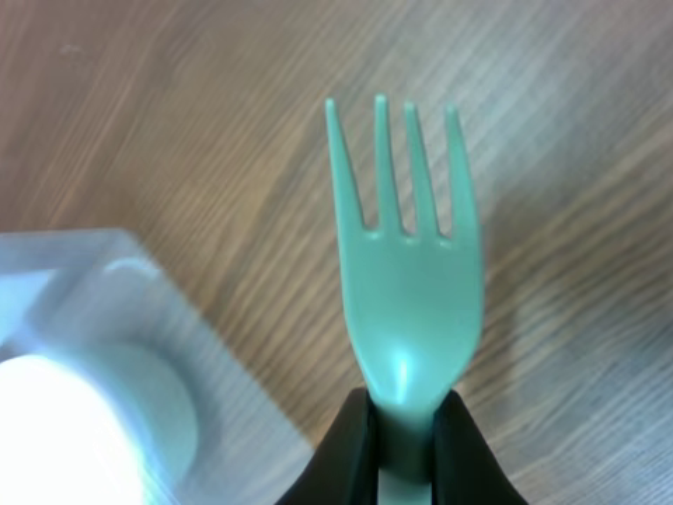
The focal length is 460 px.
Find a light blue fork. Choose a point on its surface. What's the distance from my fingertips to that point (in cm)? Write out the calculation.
Where the fingertips would meet: pixel (401, 417), depth ≈ 9.5 cm
Light blue fork: pixel (411, 274), depth ≈ 8.3 cm
Ahead = object depth - fingertip depth = 8.3 - 9.5 = -1.2 cm
Right of the fingertips ≈ 0.2 cm
Down from the fingertips ≈ -3.1 cm
Total distance = sqrt(ahead^2 + right^2 + down^2) = sqrt((-1.2)^2 + 0.2^2 + (-3.1)^2) = 3.3 cm
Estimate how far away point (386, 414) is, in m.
0.08
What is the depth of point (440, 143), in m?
0.23
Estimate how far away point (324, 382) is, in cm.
26.4
